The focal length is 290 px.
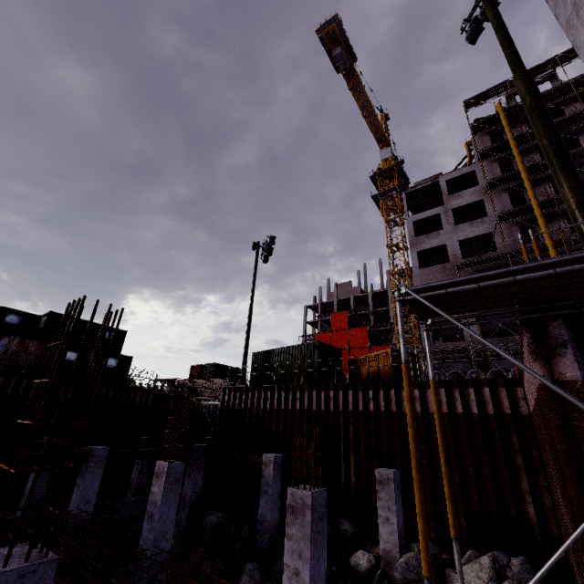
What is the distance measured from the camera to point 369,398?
13.4 meters

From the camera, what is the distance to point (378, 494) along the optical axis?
957cm

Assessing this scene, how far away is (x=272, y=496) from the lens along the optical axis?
463 inches

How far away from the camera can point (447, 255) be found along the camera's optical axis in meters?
33.0

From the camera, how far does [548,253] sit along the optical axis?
80.6 feet

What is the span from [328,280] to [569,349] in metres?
69.0

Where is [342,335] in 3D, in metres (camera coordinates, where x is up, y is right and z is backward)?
(-8.63, 10.08, -58.12)

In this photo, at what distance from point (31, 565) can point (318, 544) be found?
197 inches

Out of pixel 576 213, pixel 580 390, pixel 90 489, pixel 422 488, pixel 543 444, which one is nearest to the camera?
pixel 422 488

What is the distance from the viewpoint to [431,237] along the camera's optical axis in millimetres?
31219

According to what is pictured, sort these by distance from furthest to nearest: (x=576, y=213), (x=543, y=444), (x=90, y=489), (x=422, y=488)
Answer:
1. (x=90, y=489)
2. (x=543, y=444)
3. (x=576, y=213)
4. (x=422, y=488)

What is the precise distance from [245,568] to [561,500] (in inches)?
392

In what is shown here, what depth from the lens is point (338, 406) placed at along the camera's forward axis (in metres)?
14.1

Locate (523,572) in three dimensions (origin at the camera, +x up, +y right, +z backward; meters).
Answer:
(-6.44, 5.31, -6.70)

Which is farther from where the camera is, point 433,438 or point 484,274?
point 433,438

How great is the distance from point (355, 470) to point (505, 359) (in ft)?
69.5

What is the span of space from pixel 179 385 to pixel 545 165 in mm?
47773

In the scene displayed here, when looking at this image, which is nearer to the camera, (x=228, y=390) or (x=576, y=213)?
(x=576, y=213)

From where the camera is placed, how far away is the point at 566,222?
24.7 m

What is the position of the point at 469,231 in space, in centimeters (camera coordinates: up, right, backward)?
(605, 1768, -2909)

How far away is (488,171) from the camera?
1188 inches

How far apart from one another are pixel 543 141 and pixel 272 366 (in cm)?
1674

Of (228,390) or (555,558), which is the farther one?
(228,390)
